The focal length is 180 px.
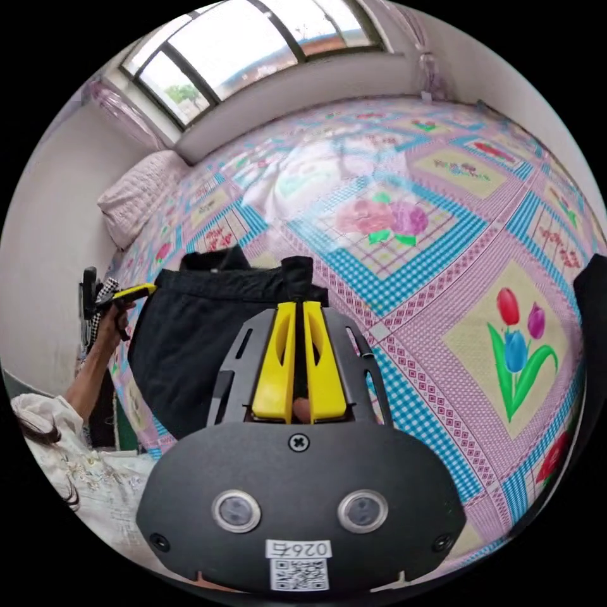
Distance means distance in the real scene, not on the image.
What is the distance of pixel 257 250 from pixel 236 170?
65.0cm

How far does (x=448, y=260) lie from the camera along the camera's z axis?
21.9cm

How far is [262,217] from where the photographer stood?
1.385ft

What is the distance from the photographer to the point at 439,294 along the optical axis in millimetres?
210

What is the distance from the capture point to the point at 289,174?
1.543 ft

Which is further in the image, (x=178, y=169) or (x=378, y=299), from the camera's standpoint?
(x=178, y=169)

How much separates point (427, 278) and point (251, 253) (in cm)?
34.8

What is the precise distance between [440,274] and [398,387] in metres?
0.174

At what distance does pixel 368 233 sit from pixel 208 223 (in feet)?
1.785

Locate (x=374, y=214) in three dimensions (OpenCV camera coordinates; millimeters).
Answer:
(138, -178, 300)

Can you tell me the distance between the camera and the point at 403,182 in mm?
305

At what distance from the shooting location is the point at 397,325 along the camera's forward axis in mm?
222

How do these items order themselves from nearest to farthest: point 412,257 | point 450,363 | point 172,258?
point 450,363 < point 412,257 < point 172,258

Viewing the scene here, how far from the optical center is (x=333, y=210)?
1.117ft

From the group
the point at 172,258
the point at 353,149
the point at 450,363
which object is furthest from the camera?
the point at 172,258

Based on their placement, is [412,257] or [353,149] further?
[353,149]

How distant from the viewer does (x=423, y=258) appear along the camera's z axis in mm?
237

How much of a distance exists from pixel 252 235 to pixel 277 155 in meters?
0.482

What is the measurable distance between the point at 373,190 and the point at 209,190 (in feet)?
2.646

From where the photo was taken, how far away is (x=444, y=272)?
0.712 ft

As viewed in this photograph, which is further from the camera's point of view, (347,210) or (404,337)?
(347,210)

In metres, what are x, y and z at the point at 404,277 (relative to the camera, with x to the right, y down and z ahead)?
(0.152, -0.046, 0.240)

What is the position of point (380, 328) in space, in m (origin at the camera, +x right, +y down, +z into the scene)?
(0.106, 0.028, 0.229)
